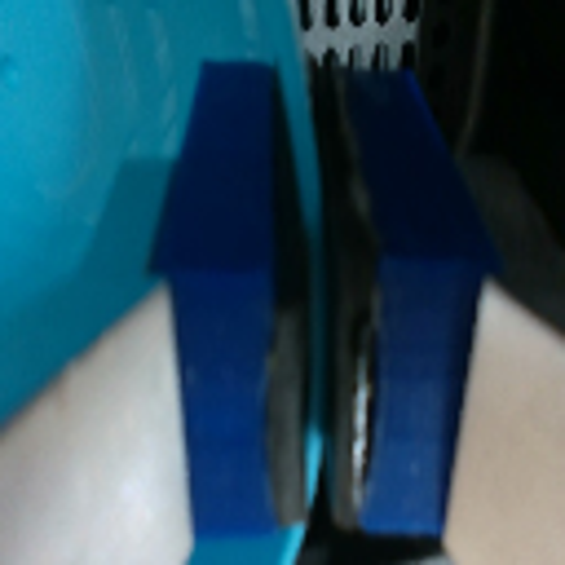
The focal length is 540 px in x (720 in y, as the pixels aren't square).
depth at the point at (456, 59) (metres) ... 0.217
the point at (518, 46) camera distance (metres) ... 0.220
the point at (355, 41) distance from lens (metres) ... 0.211
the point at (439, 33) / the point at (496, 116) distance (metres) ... 0.037
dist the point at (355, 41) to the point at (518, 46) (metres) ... 0.067
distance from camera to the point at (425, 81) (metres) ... 0.217
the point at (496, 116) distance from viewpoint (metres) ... 0.226
